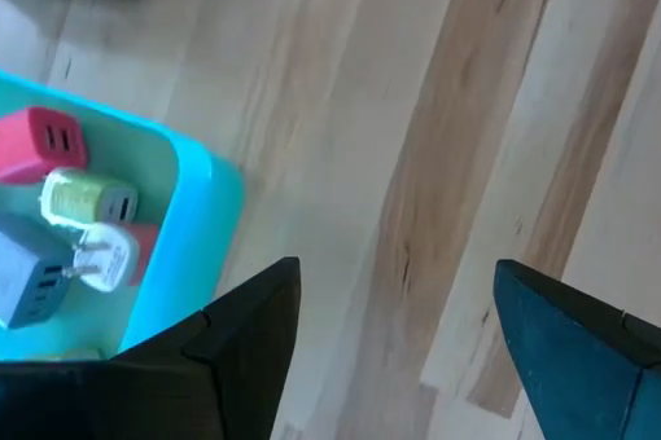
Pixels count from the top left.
Q: Find how much the pink plug block at 29,143 is above or below the end effector axis, per the wrist camera. Give it in m. Format: JSON Use signs: + is down.
A: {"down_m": -0.016}
Q: Which side of the fingers is the pink plug block at 29,143 on, and how far over? Give it in m. Format: JSON Count right as positive.
A: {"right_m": -0.183}
Q: Estimate depth: the pink plug block at 29,143. Give it in m. Format: JSON
A: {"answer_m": 0.216}
